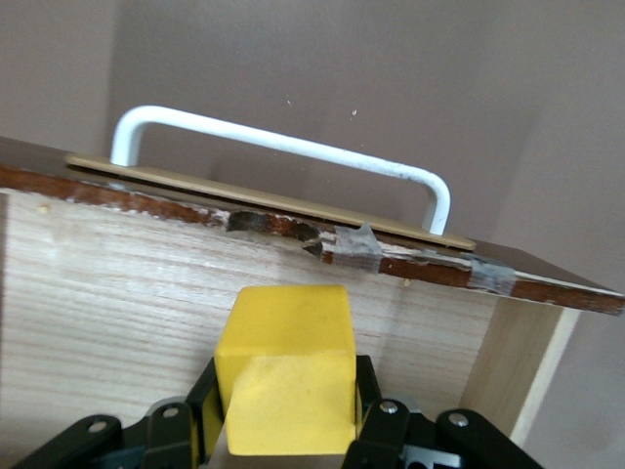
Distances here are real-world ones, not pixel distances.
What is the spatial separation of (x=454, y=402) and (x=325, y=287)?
15.8 centimetres

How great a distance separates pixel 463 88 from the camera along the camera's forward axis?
311mm

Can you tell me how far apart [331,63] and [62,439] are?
0.287m

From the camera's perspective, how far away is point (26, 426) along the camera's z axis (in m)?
0.235

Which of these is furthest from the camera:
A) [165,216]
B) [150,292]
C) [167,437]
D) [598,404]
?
[598,404]

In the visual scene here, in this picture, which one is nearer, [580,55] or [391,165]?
[391,165]

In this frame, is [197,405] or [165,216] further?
[165,216]

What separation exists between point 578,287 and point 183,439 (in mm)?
163

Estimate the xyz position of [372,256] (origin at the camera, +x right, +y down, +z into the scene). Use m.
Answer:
(0.023, 0.008, 0.153)

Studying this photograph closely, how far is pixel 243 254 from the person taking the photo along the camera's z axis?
215 mm

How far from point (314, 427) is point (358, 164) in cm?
11.5

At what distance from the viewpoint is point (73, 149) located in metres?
0.305

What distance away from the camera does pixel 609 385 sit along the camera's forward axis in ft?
1.372

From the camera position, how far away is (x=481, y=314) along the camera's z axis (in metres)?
0.239

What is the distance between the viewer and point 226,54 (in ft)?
0.957

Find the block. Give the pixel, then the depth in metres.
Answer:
[286, 366], 0.127 metres

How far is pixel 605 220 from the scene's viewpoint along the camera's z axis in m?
0.357

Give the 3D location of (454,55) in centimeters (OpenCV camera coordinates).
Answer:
(11.3, -14.6, 30.3)
